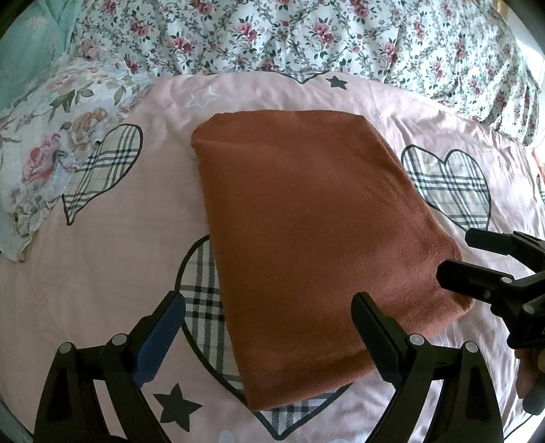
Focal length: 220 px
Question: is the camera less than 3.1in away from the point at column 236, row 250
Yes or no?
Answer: no

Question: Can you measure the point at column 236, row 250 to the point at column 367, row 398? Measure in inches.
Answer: Best guess: 7.0in.

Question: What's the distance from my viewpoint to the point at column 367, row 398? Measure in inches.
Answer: Estimated at 5.3in.

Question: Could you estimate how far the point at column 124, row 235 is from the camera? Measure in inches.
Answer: 8.5in, roughly.

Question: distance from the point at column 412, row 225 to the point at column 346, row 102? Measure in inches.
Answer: Straight line: 9.8in.

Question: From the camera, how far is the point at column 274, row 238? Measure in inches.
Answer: About 6.8in.

